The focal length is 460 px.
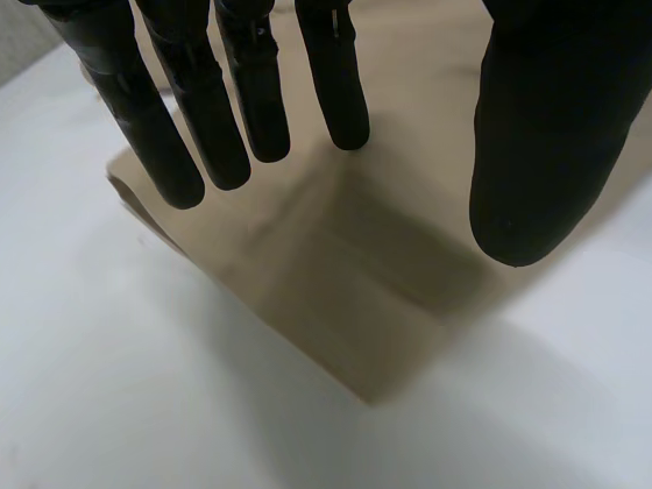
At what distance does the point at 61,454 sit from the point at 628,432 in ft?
0.651

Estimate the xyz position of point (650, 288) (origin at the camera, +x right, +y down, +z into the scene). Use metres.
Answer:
(0.102, 0.014, 0.143)

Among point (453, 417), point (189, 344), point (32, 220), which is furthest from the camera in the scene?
point (32, 220)

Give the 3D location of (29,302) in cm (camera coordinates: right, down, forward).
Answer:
(-16.4, 3.2, 25.1)

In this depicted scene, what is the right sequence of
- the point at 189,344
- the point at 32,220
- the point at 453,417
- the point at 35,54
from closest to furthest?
the point at 453,417, the point at 189,344, the point at 32,220, the point at 35,54

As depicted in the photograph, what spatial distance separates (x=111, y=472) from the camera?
169 mm

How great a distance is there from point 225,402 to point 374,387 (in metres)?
0.058

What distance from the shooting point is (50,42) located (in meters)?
0.619

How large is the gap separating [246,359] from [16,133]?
1.357 feet

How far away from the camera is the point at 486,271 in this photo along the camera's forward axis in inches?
6.28

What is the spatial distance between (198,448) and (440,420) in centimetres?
8.6

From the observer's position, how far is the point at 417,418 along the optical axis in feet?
0.470

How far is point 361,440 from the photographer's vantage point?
145mm

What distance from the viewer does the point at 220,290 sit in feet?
0.675

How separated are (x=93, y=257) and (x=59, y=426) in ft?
0.321

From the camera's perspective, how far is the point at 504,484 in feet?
0.411

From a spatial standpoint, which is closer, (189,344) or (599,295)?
(599,295)

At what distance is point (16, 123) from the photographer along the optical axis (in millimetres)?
466

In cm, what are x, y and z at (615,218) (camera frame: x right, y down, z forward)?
(10.1, -0.9, 15.9)

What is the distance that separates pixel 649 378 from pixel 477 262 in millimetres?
59

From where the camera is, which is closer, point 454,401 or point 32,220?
point 454,401

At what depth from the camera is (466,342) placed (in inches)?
5.92

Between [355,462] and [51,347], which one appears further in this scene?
[51,347]
